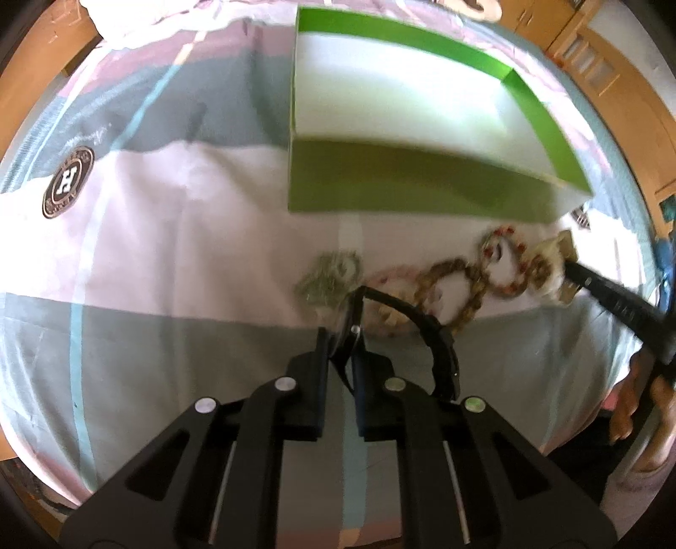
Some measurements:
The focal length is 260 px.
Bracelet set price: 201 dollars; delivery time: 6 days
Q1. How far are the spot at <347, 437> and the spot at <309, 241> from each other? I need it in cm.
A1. 12.5

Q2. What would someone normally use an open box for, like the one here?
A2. Holding or storing things

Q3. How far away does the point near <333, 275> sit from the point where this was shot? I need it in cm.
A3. 15.8

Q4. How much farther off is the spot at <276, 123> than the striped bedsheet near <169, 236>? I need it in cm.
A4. 3.9

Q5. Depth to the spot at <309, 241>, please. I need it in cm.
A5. 16.2

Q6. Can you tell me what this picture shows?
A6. A black gripper holds a dark curved band above a striped bedsheet, with several bracelets and an open green and white box lying on it, and a person's hand at the right.

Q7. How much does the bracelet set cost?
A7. The bracelet set costs 201 dollars.

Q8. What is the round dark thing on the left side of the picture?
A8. It is a round dark badge or sticker with a white letter H on it.

